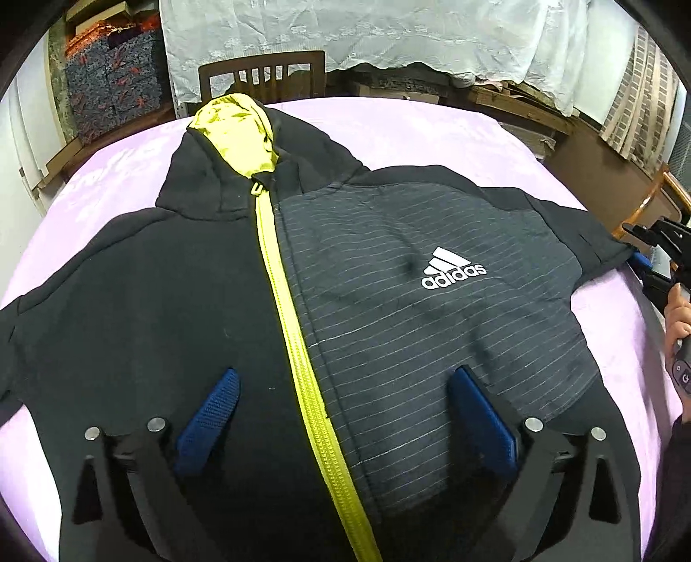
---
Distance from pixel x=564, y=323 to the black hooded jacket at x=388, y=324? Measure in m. 0.126
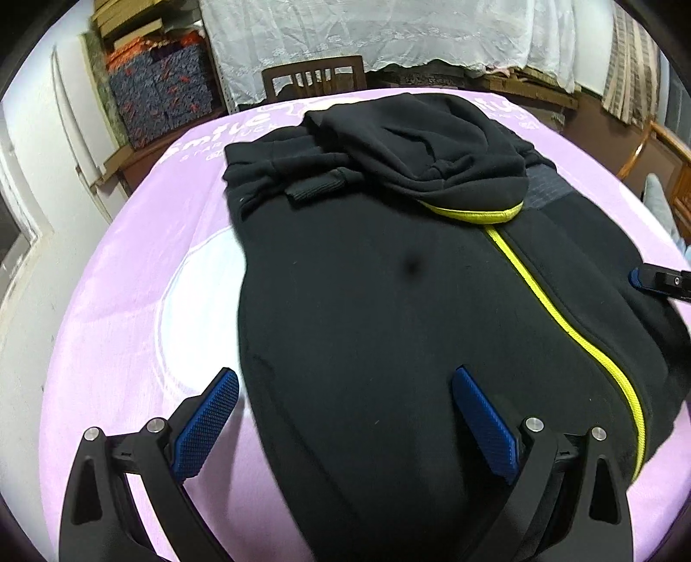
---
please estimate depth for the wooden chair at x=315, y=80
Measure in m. 0.677
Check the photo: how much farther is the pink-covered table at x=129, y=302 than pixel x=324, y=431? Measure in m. 0.065
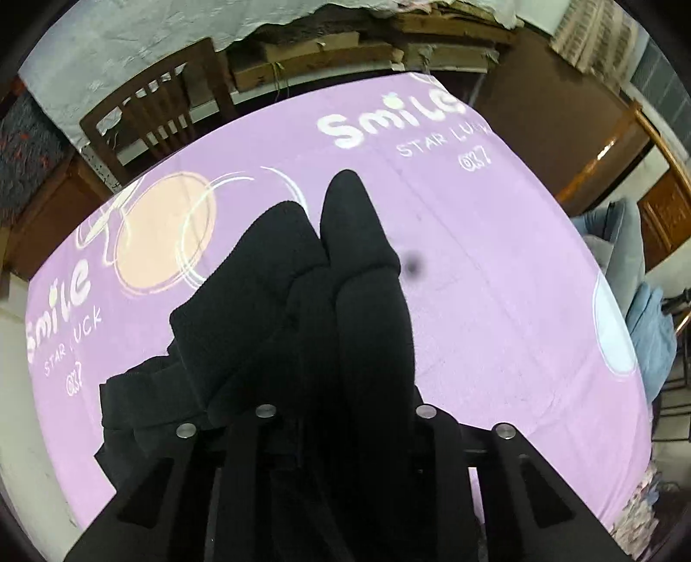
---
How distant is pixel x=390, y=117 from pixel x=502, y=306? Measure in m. 0.279
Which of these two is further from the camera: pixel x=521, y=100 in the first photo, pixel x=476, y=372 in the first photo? pixel x=521, y=100 in the first photo
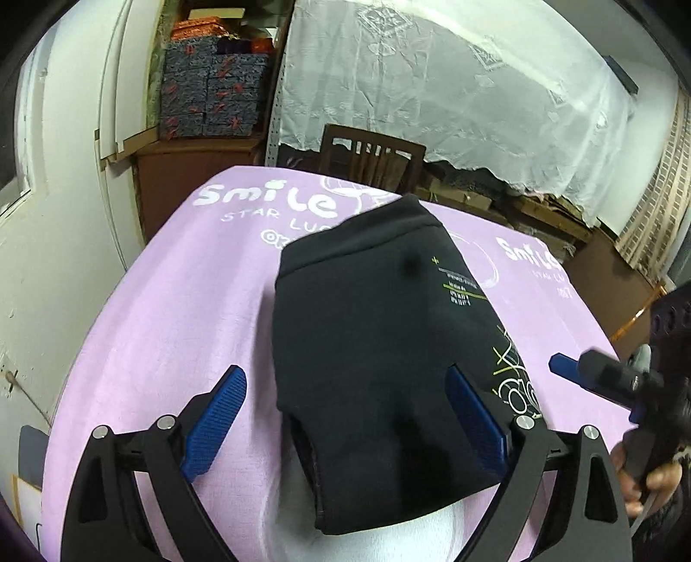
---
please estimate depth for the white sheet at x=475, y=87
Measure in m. 0.717
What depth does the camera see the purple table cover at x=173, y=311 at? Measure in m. 0.220
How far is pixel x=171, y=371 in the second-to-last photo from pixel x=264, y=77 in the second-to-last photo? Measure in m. 0.926
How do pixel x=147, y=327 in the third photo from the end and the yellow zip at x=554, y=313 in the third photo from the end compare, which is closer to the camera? yellow zip at x=554, y=313 in the third photo from the end
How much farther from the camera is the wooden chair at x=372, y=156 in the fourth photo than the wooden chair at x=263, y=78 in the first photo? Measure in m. 0.264
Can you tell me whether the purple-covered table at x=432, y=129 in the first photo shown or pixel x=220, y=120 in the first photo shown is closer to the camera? pixel x=220, y=120 in the first photo shown
